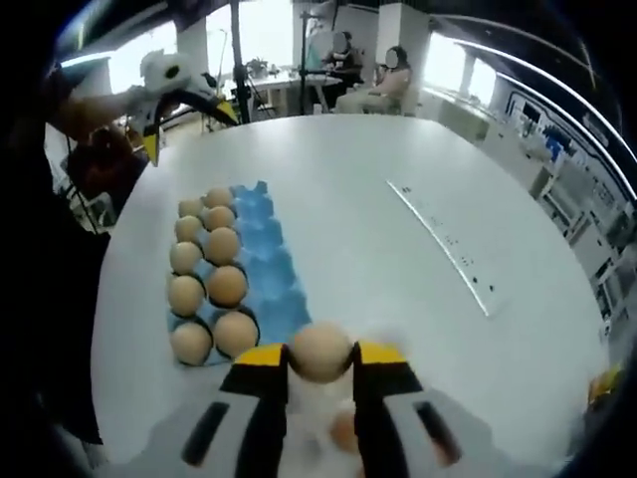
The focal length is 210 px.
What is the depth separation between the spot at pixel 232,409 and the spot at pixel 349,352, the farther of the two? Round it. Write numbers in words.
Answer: Five centimetres.
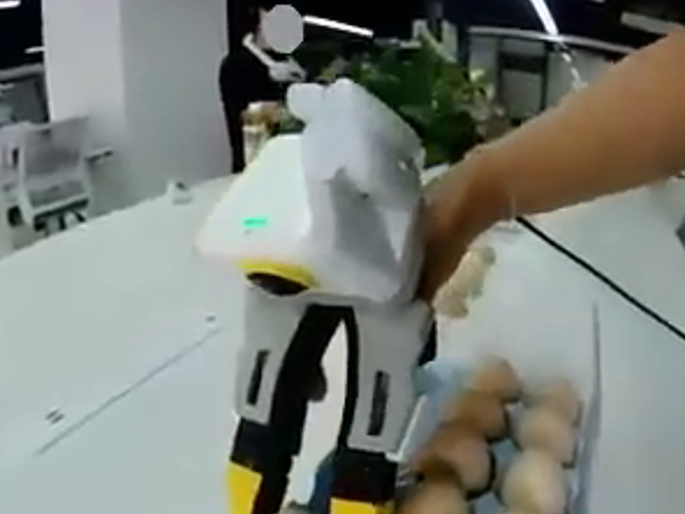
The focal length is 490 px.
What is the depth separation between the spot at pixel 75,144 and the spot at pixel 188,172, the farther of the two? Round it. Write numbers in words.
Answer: Eighty-one centimetres.
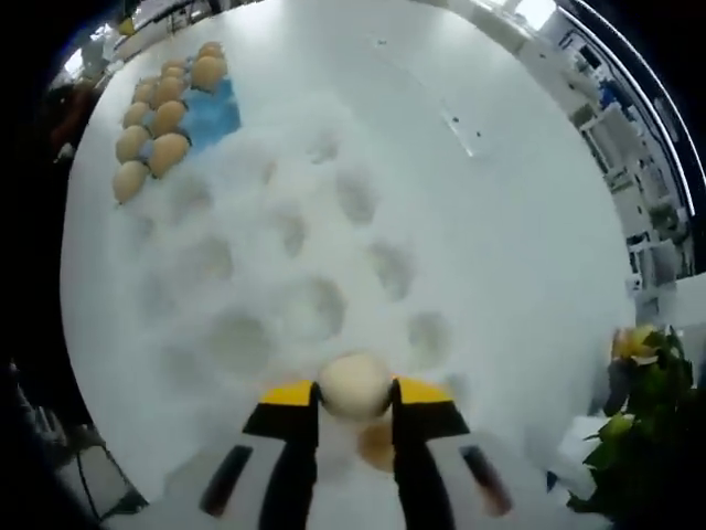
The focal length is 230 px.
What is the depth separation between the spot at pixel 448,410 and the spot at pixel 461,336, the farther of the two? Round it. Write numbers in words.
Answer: Eight centimetres.
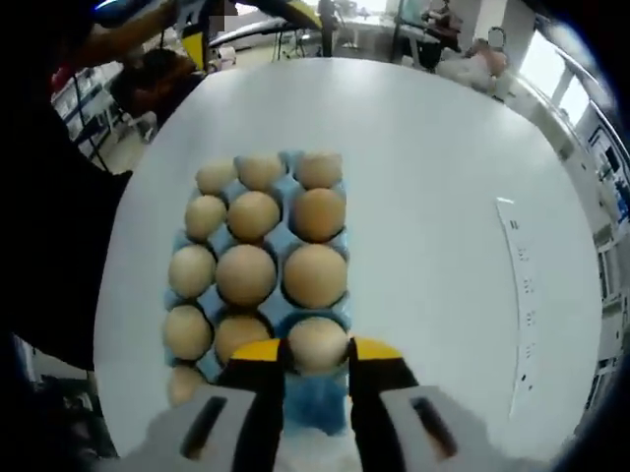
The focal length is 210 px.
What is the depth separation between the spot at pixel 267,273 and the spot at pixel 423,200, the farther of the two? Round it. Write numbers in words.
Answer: Ten centimetres.
